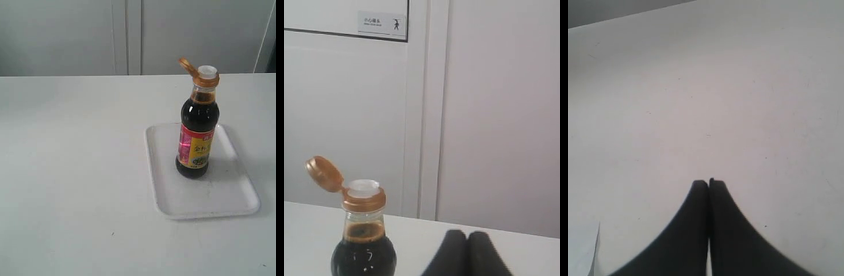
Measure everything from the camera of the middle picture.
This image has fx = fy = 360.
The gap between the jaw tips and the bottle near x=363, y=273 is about 27 centimeters.
